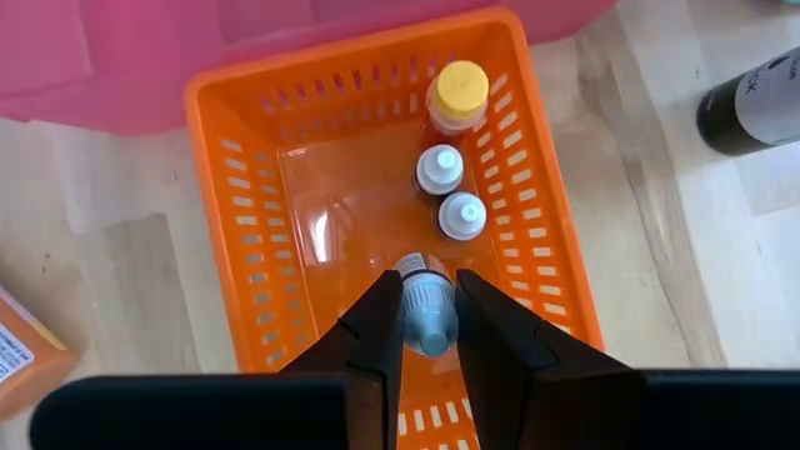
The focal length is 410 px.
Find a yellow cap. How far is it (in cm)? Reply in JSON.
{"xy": [459, 90], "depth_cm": 12.2}
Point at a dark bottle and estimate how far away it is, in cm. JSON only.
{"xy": [759, 105], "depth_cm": 15.9}
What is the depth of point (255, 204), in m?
0.154
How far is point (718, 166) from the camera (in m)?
0.189
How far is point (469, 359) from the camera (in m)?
0.089
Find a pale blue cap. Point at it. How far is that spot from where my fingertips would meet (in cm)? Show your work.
Where the fingertips would meet: at (437, 290), depth ≈ 10.9 cm
Pale blue cap: at (428, 314), depth ≈ 9.3 cm
Ahead = object depth - fingertip depth = 9.3 - 10.9 = -1.6 cm
Right of the fingertips ≈ -0.4 cm
Down from the fingertips ≈ 0.3 cm
Total distance = √(ahead² + right² + down²) = √((-1.6)² + (-0.4)² + 0.3²) = 1.7 cm
